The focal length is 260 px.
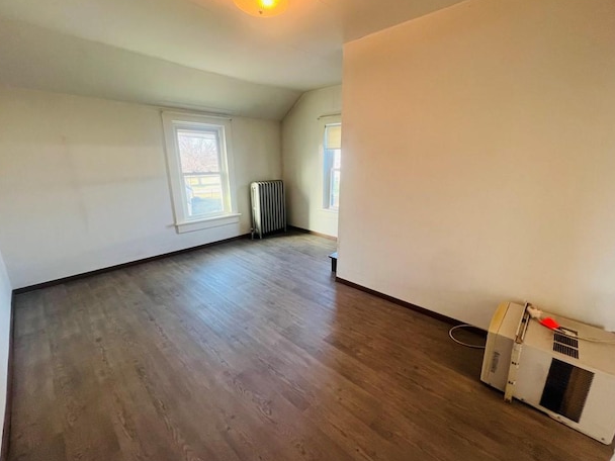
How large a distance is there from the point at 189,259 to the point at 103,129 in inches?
72.8

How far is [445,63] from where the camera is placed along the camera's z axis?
6.14 ft

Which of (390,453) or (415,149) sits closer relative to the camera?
(390,453)

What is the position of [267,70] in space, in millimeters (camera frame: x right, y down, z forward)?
(-477, -1906, 3096)

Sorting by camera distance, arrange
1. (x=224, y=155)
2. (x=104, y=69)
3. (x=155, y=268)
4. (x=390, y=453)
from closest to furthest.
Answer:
(x=390, y=453) < (x=104, y=69) < (x=155, y=268) < (x=224, y=155)

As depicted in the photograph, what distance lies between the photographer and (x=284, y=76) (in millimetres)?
3349

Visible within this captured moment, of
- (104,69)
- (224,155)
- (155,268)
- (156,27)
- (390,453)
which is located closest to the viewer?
(390,453)

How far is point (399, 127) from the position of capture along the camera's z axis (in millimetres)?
2182

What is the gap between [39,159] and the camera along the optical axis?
8.81 ft

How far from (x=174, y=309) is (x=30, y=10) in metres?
2.46

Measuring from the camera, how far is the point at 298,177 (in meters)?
4.82

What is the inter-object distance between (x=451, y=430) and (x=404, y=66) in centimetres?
244

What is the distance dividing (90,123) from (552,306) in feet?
14.9

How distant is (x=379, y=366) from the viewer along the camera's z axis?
177 centimetres

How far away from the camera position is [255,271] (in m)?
3.29

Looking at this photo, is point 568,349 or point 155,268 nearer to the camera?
point 568,349

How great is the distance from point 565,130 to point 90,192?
14.1ft

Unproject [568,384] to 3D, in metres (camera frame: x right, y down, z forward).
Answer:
(1.32, 0.78, 1.32)

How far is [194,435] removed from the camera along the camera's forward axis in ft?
4.40

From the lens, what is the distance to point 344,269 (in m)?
2.89

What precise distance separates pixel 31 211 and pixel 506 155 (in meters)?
4.31

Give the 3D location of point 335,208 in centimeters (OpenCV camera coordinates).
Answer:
(48, -37, 449)

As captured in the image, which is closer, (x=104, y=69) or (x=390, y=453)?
(x=390, y=453)
